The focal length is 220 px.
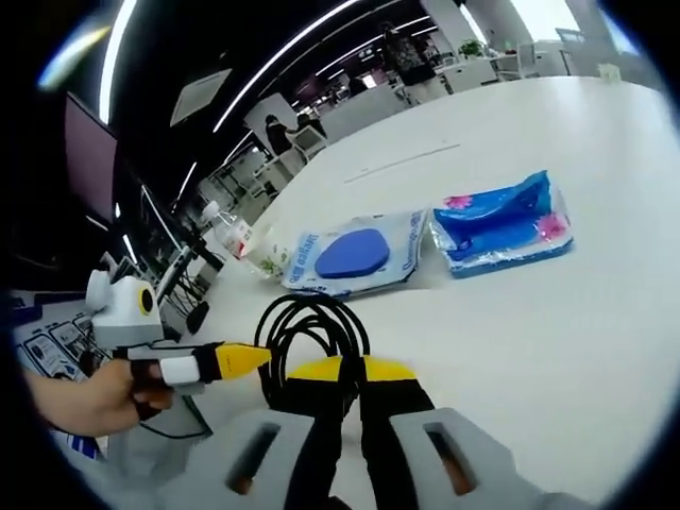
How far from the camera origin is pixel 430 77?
1.753 metres

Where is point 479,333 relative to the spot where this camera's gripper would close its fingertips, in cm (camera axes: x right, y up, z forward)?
(8.7, -0.1, 1.5)

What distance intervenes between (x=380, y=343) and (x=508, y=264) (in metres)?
0.134

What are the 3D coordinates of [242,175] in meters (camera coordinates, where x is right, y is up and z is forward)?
(-2.771, 2.146, 5.028)

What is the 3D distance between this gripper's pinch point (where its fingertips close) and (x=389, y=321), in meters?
0.076

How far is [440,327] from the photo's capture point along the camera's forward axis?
6.55 inches

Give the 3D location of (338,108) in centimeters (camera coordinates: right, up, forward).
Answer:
(-6.2, 79.9, 99.8)

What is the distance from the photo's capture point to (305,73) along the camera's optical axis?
3.843 metres

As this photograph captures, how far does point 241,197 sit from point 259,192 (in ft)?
2.962

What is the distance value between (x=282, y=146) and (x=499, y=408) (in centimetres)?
385.3

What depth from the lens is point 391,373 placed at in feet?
0.280

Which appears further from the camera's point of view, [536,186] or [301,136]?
[301,136]

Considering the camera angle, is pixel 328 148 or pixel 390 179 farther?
pixel 328 148

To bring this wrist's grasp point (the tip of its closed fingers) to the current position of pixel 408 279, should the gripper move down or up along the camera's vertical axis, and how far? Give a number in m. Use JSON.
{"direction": "up", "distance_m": 0.034}

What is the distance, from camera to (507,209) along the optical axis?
167mm

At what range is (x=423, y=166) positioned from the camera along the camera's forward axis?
363mm

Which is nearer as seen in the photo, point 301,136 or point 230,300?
point 230,300

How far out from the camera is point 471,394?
116 mm

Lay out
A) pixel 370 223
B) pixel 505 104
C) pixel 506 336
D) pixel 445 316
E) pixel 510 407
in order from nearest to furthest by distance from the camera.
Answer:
pixel 510 407, pixel 506 336, pixel 445 316, pixel 370 223, pixel 505 104

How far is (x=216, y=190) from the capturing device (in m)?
4.971

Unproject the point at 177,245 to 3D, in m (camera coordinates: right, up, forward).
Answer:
(-0.498, 0.037, 0.507)

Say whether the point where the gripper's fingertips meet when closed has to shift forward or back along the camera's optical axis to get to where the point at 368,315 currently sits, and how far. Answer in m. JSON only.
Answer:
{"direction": "forward", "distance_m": 0.091}

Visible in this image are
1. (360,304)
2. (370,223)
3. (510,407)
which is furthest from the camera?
(370,223)

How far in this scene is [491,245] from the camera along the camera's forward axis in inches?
6.91

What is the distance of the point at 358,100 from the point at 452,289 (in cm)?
113.5

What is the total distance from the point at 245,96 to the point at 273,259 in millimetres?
5969
